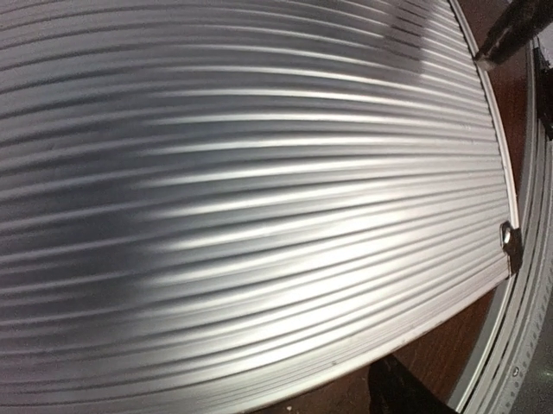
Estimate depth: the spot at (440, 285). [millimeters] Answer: around 60mm
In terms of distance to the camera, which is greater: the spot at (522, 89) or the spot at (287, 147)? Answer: the spot at (522, 89)
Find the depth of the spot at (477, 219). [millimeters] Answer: around 68mm
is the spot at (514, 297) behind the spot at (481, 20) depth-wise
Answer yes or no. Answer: no
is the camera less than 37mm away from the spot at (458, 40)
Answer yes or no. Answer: no
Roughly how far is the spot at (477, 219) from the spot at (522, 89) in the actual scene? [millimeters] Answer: around 330mm
